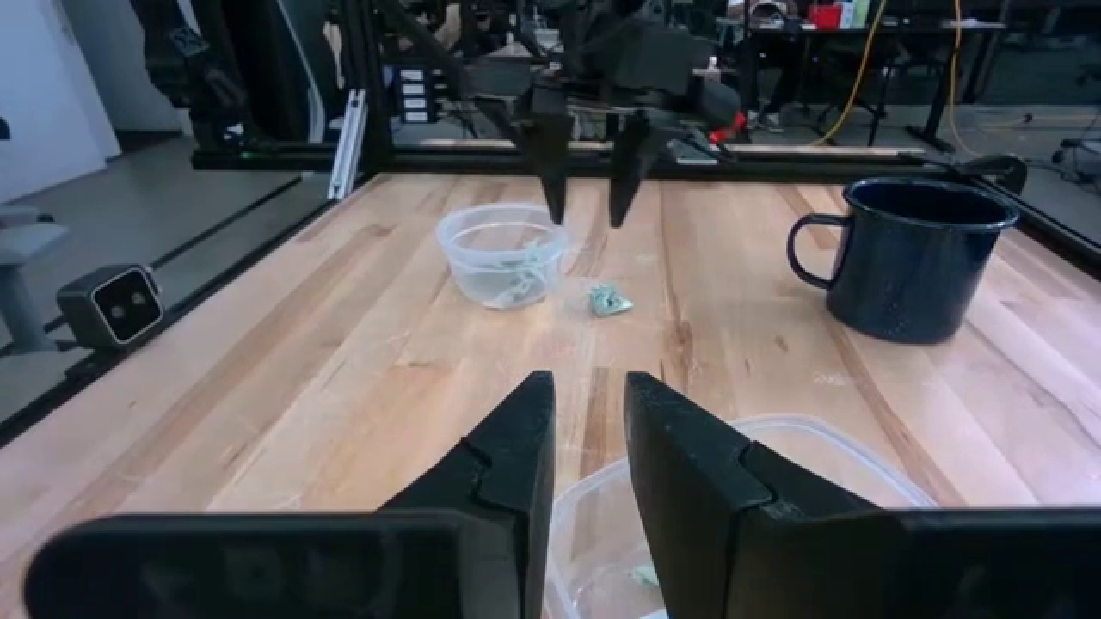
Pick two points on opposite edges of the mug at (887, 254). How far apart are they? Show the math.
True size ≈ 12.8 cm
Edge pixels: (850, 326), (929, 177)
Size in the image = √((929 - 850)² + (326 - 177)²) = 169 px
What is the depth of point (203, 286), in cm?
48.5
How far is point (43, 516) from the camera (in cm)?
27.9
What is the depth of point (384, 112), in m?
0.748
